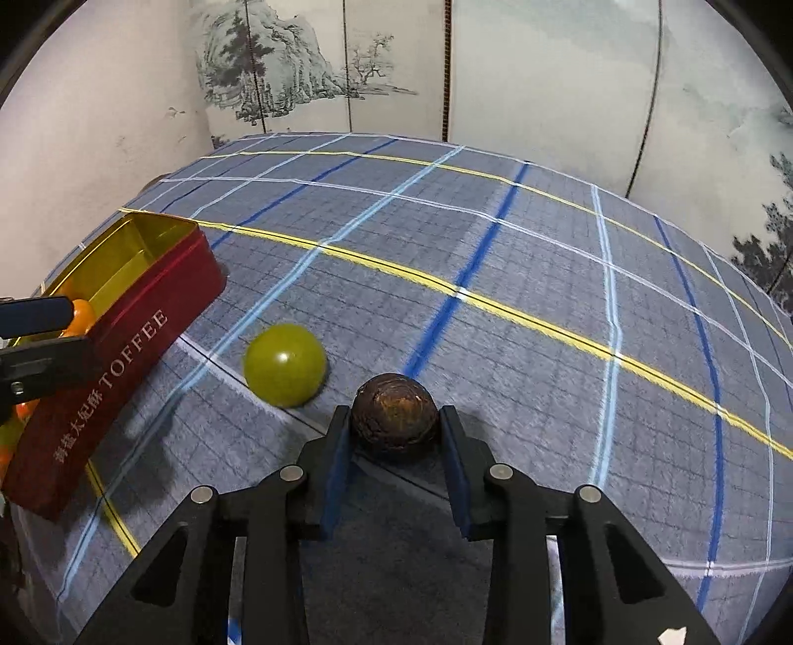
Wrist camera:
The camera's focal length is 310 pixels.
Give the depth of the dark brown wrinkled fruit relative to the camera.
Somewhere near 10.6 cm.
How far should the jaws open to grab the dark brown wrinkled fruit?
About 3.2 cm across.
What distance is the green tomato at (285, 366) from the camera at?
The green tomato at (285, 366) sits about 11.3 cm away.
